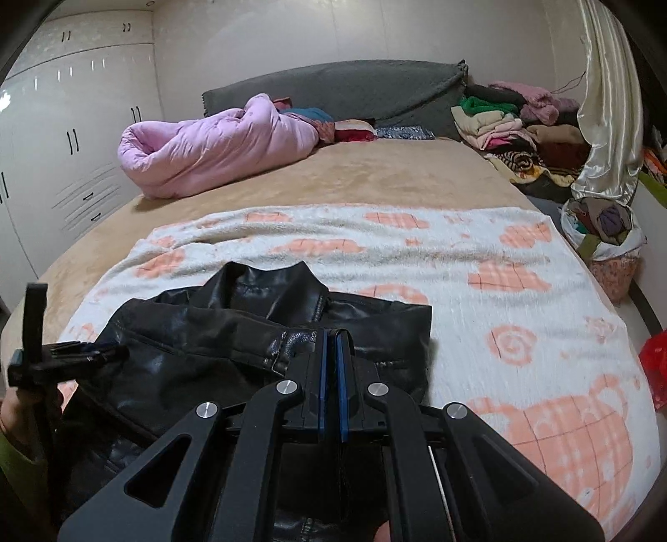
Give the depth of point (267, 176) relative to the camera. It's roughly 0.924m from the lens.
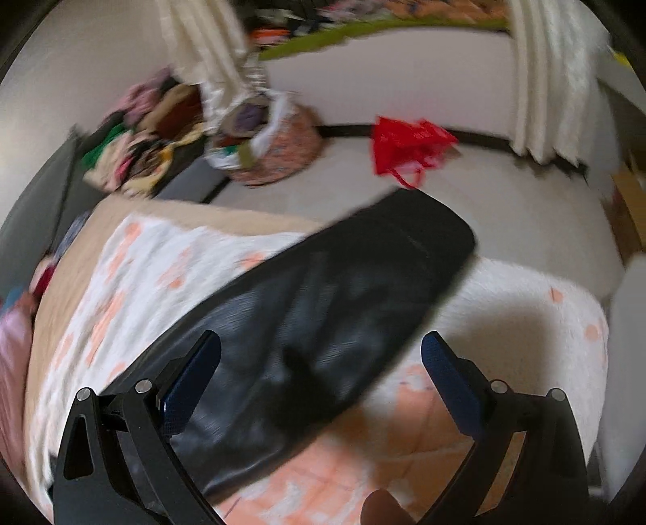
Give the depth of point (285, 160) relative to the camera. It's roughly 1.158m from the lens.
